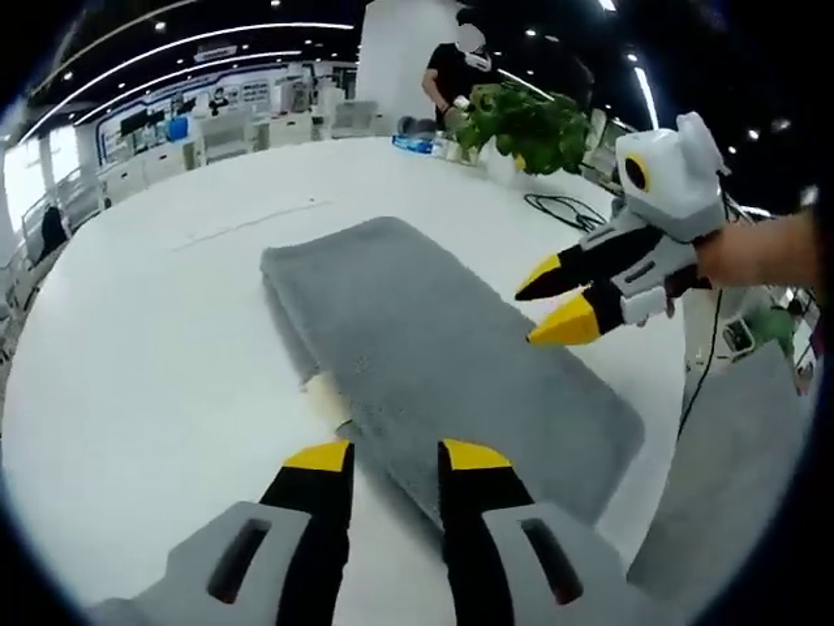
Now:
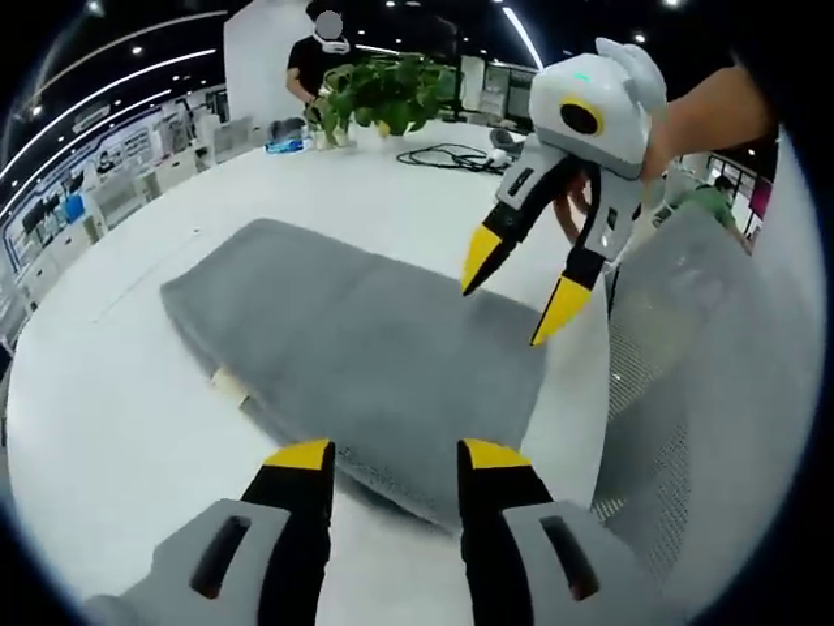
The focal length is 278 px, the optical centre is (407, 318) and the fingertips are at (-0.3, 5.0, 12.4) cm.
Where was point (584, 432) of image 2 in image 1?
[634, 527]
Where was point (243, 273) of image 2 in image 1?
[363, 268]
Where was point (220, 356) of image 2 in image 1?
[319, 352]
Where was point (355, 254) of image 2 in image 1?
[478, 286]
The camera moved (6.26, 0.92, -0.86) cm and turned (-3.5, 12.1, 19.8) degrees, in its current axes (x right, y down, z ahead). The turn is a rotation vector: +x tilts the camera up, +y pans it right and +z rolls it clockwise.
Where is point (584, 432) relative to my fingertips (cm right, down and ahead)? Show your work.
Same point in image 1: (634, 527)
Lens distortion: too large to triangulate
Estimated depth ≈ 15.9 cm
Right of the camera ≈ 12.9 cm
Down from the camera ≈ 8.3 cm
From the fingertips = (right, down, depth) - fingertips = (12.9, 8.3, 15.9) - (-0.3, 5.0, 12.4) = (13.2, 3.3, 3.5) cm
Would the fingertips close on that exact spot? no
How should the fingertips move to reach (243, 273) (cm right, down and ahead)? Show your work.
Same point in image 1: (363, 268)
Lens distortion: too large to triangulate
Estimated depth ≈ 26.7 cm
Right of the camera ≈ -18.3 cm
Down from the camera ≈ -5.0 cm
From the fingertips = (right, down, depth) - fingertips = (-18.3, -5.0, 26.7) - (-0.3, 5.0, 12.4) = (-18.0, -10.0, 14.3) cm
Would the fingertips close on that exact spot? no
